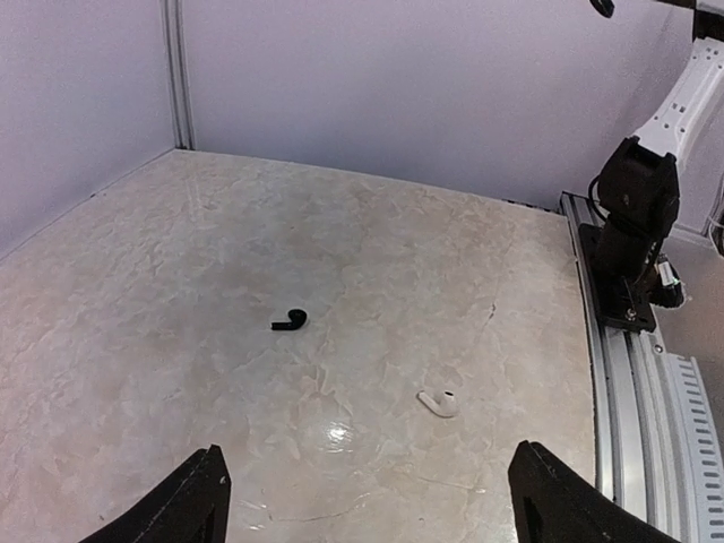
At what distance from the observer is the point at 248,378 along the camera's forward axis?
289mm

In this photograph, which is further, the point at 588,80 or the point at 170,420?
the point at 588,80

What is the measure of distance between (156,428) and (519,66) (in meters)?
0.613

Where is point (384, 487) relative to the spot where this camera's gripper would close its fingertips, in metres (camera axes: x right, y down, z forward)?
(0.012, 0.083, 0.130)

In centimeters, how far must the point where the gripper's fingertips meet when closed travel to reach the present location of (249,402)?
20.0

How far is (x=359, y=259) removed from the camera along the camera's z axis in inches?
16.47

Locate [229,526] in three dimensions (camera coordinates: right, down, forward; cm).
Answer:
(-8.0, 15.1, 19.6)

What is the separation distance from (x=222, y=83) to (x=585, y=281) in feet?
2.262

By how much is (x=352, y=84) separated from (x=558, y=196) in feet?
1.248

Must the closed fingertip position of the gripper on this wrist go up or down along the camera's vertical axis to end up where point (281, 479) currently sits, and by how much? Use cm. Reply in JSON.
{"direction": "down", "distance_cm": 7.9}

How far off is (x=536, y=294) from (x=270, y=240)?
29.2 centimetres

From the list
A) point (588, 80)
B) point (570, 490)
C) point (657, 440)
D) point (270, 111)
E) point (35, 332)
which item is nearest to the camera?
point (570, 490)

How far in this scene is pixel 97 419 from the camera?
24.2cm

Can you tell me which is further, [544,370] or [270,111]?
[270,111]

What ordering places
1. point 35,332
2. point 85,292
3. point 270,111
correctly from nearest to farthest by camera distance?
point 35,332 → point 85,292 → point 270,111

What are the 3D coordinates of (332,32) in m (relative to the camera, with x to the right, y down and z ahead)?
(-0.050, -0.383, 0.559)

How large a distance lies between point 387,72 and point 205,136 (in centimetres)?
40.6

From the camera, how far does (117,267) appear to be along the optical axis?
1.289 ft

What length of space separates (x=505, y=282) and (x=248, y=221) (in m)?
0.307

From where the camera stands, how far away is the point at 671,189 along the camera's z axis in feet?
0.990

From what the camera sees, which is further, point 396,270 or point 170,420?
point 396,270

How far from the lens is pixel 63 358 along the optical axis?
284 millimetres

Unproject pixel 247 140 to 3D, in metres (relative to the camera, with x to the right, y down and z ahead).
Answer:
(-0.224, -0.254, 0.724)

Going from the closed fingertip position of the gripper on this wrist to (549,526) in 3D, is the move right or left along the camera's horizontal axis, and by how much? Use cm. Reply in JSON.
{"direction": "right", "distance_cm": 4.2}

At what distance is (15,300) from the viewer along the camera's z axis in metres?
0.335

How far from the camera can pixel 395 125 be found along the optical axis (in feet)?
2.029

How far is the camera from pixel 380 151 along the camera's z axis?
2.139ft
